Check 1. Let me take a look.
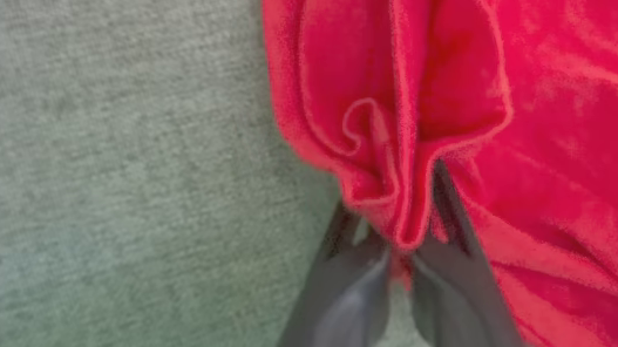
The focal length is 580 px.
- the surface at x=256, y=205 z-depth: 101 mm
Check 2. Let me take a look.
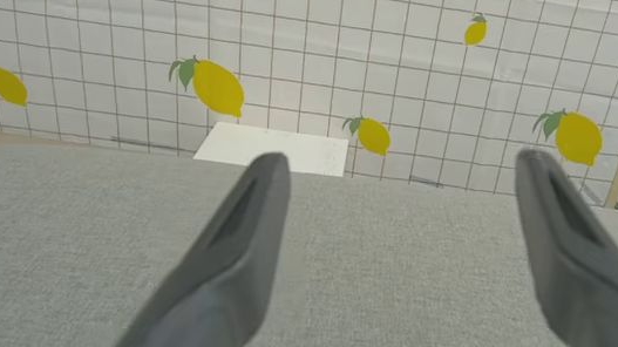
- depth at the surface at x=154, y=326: 74 mm
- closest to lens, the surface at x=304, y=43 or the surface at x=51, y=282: the surface at x=51, y=282
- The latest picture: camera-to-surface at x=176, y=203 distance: 379 mm
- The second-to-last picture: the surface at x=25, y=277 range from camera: 96 mm
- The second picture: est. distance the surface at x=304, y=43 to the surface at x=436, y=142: 266 mm
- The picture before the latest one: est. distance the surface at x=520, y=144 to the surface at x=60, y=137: 80 mm
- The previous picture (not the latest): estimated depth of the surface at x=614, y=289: 105 mm
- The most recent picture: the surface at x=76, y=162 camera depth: 431 mm
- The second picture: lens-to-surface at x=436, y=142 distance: 923 mm
